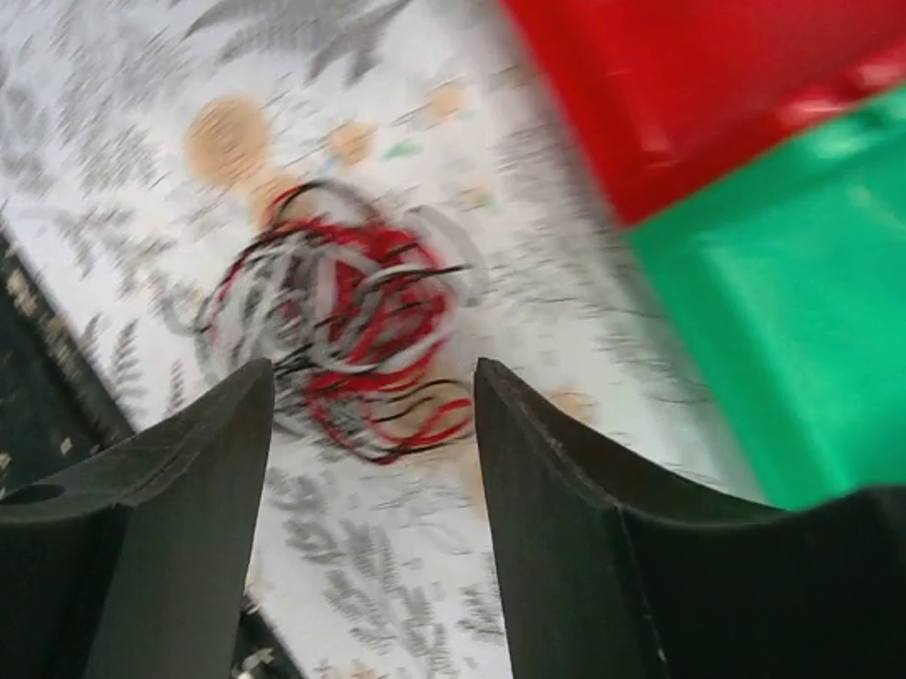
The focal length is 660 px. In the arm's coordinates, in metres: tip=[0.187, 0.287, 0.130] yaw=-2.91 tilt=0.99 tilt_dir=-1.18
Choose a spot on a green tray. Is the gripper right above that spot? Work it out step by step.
Green tray: pixel (780, 268)
Where the gripper would land: (448, 367)
Error right in the picture: about 0.120 m
Error up in the picture: about 0.035 m
Picture right, in the arm's axes = (cos(yaw), sin(yaw)) = (cos(-2.91), sin(-2.91)) = (-0.973, -0.230)
Picture up, in the arm's axes = (-sin(yaw), cos(yaw)) = (0.230, -0.973)
Move = error right * picture right + error up * picture up = 0.120 * (-0.973, -0.230) + 0.035 * (0.230, -0.973) = (-0.109, -0.062) m
Goal = tip + move = (0.187, 0.287) + (-0.109, -0.062) = (0.078, 0.225) m
Distance to move = sqrt((-0.109)^2 + (-0.062)^2) = 0.125 m
Lined up (within 0.02 m)? 0.125 >= 0.02, so no
